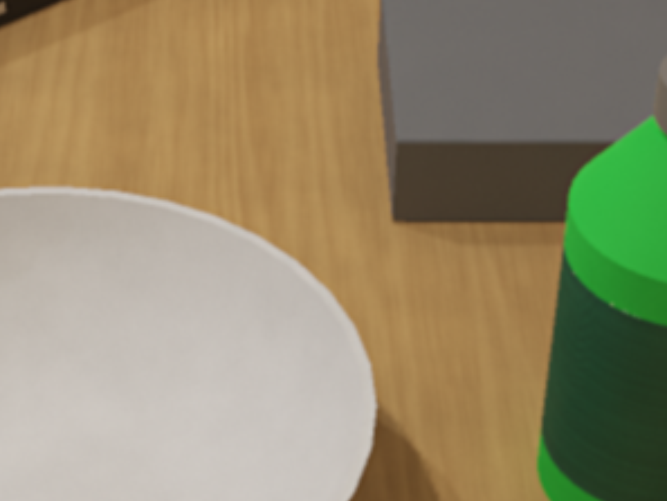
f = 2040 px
1. From this vantage point, how far off is the spot at pixel x=144, y=396, in millimetres? No need to be exact.
620
2. In the actual world, the spot at pixel x=416, y=149 is how far from the spot at pixel x=279, y=326, in millimetres? No need to be exact.
109
3. Report the depth value at the spot at pixel x=304, y=362. (Unit: millimetres) No need to be exact.
595
